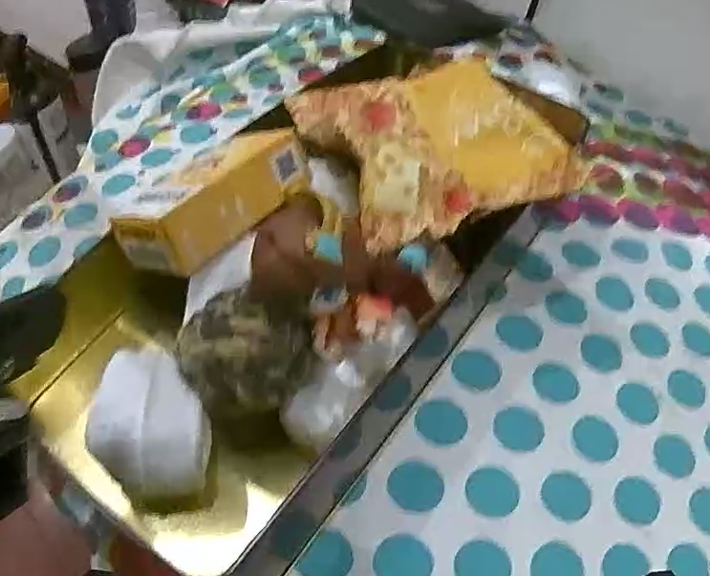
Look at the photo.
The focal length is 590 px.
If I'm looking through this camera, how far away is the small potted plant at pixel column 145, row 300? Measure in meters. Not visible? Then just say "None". None
Can you see the dotted cloth? Reply YES or NO. YES.
Locate a shiny gold metal tray and estimate the distance from the camera (meters). Not visible? Then just say "None". column 286, row 550, 0.215 m
Point to a yellow carton. Not visible? Then just say "None". column 209, row 206
How far is point column 410, row 415 from point column 627, row 463? Measure in meters. 0.104 m.
